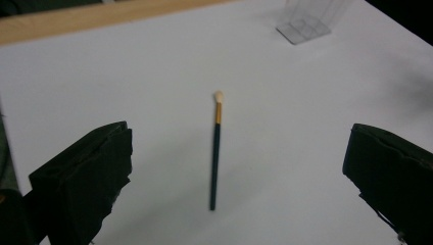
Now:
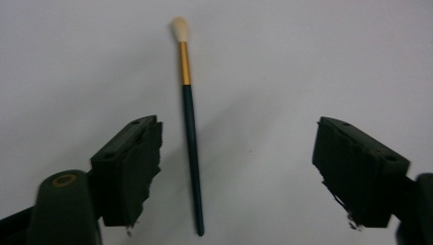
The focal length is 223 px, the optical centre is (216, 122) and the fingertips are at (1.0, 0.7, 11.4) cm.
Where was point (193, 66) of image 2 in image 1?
[223, 116]
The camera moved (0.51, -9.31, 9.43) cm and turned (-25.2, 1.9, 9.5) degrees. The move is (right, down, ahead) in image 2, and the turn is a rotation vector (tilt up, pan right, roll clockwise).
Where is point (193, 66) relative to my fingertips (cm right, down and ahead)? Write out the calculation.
In image 1: (223, 116)
Lens distortion: small
Without the rotation = (223, 116) rotated by (25.2, -1.9, -9.5) degrees = (206, 10)
Shift in y = 10 - 66 = -56 px
Pixels from centre = 10 - 122 = -112 px
Depth = (focal length * move down - pixels from centre * move ahead) / shift = (223 * (-9.31) - (-112) * 9.43) / (-56) = (-2076.13 - (-1056.16)) / (-56) = -1019.97 / (-56) = 18.2 cm
Right of the camera = (x - centre x) * depth / focal length = (193 - 216) * 18.2 / 223 = -1.9 cm
Down from the camera = (y - centre y) * depth / focal length = (66 - 122) * 18.2 / 223 = -4.6 cm
Offset = (right, down, depth) - fingertips = (-1.9, -4.6, 18.2) - (1.0, 0.7, 11.4) = (-2.9, -5.3, 6.8) cm
Between the fingers? no
